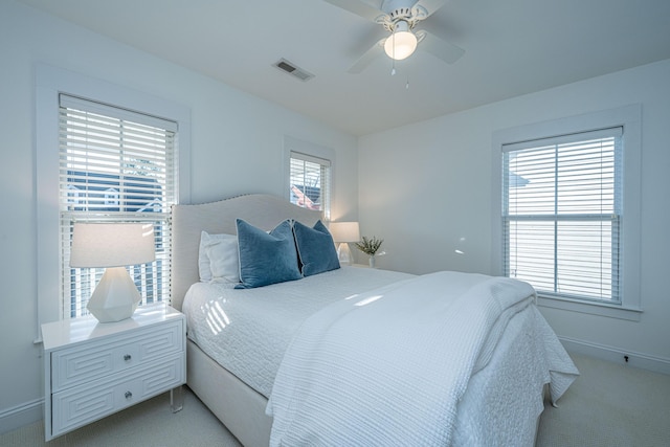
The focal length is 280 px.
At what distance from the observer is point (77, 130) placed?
1946 millimetres

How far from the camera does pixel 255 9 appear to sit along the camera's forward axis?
1.80 m

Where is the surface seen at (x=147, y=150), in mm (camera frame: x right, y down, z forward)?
(-1517, -591, 2260)

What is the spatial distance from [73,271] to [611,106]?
15.1ft

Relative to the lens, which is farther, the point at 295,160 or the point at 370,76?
the point at 295,160

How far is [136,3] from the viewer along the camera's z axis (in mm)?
1742

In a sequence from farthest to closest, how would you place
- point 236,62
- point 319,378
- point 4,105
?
point 236,62
point 4,105
point 319,378

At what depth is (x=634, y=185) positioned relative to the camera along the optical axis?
8.14 feet

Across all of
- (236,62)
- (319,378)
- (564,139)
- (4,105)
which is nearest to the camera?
(319,378)

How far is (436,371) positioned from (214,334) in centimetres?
141

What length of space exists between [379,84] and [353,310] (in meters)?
2.30

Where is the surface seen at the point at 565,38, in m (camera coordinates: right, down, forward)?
(1.70, -1.36, 2.06)

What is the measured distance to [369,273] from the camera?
2582 mm

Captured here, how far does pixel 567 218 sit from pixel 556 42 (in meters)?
1.64

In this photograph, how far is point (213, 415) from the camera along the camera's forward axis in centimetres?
182

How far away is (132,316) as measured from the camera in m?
1.84

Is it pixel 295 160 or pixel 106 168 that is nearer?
pixel 106 168

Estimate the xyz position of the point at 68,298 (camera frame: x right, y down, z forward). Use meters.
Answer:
(-1.81, 0.51, 1.90)

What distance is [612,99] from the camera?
2.57 metres

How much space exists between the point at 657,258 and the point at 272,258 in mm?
3273

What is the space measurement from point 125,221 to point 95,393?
116 centimetres

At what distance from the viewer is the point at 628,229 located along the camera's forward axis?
2514 millimetres

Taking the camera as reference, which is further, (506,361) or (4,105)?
(4,105)
